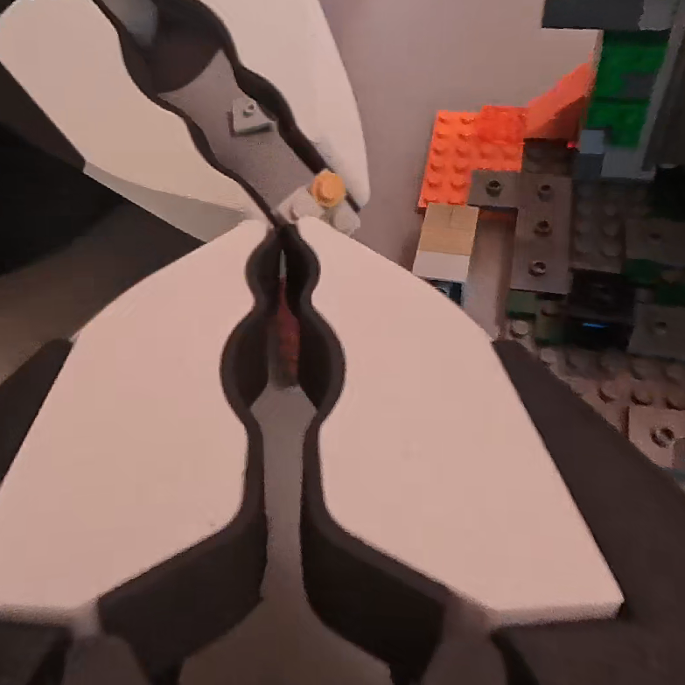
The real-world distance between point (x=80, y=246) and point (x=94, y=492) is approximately 20 cm.
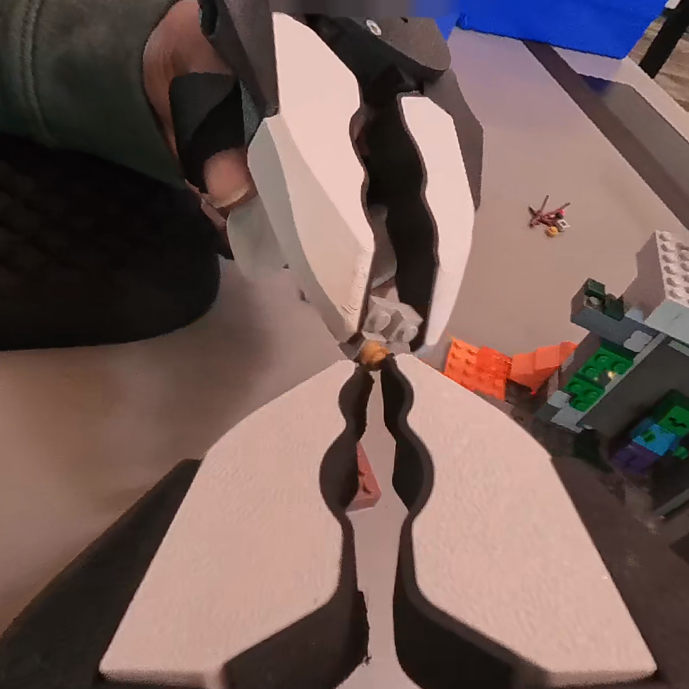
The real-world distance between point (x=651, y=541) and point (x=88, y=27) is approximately 26 cm.
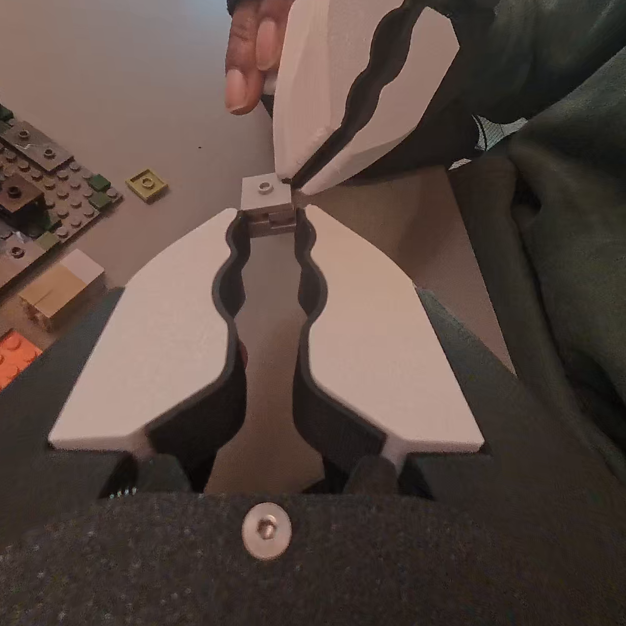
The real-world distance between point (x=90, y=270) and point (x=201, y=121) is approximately 13 cm.
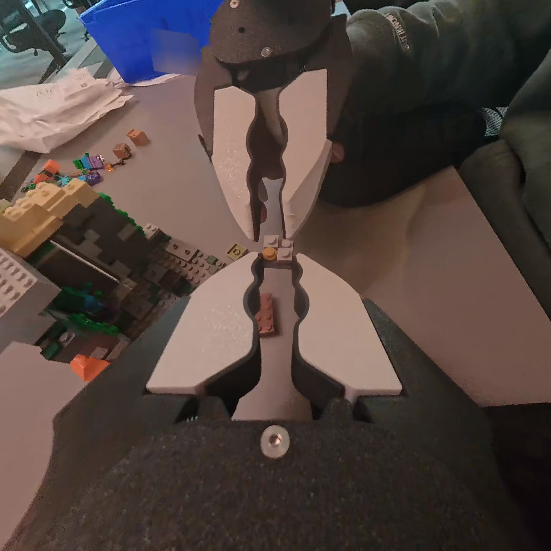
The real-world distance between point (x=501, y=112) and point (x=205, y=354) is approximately 38 cm.
